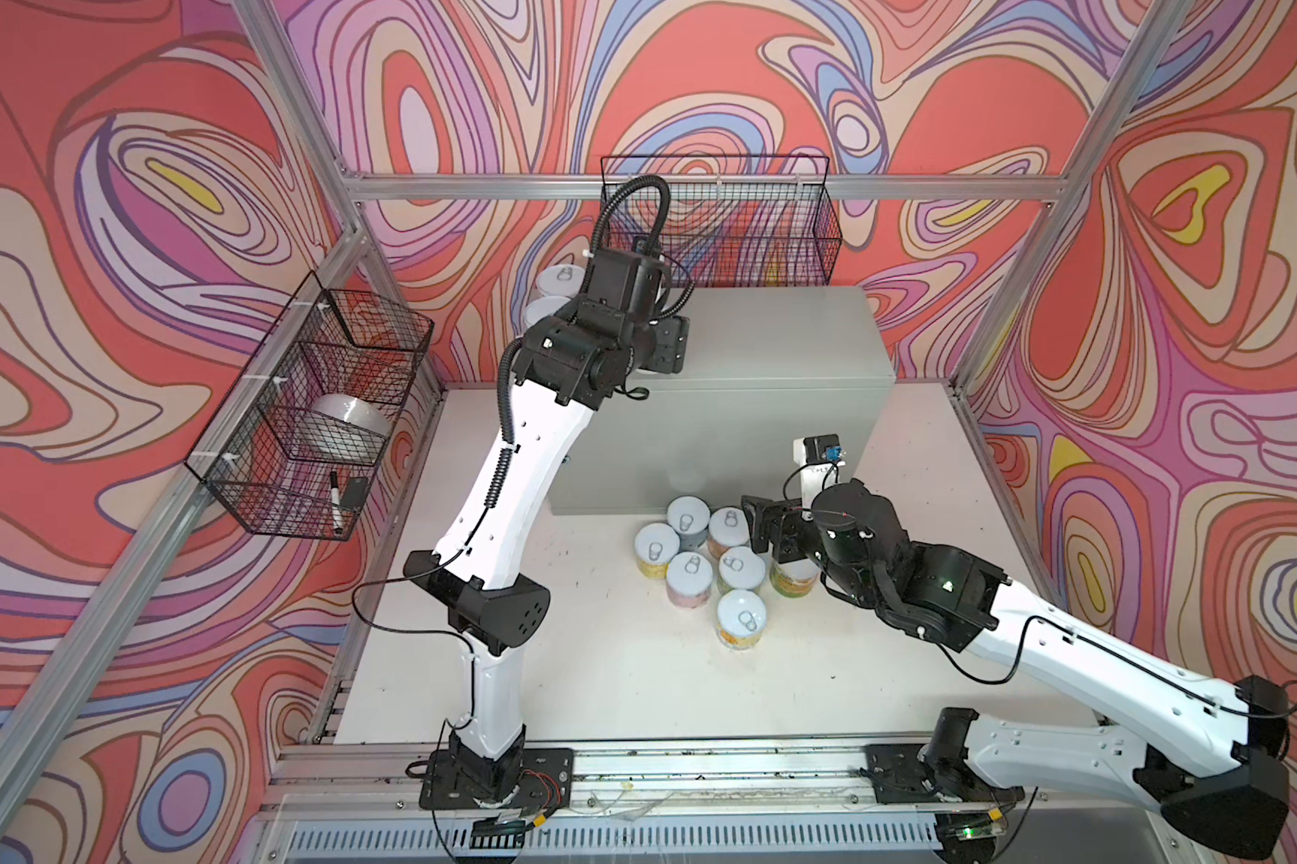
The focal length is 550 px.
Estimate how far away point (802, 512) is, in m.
0.606
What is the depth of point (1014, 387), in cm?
110.2
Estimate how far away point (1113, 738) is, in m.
0.519
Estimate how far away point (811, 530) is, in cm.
60.1
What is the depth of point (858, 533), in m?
0.492
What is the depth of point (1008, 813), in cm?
71.8
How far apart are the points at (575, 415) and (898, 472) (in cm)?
80.4
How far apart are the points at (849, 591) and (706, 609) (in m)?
0.405
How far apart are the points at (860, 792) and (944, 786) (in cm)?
12.2
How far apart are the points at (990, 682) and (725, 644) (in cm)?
49.2
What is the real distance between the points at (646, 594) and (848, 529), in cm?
51.1
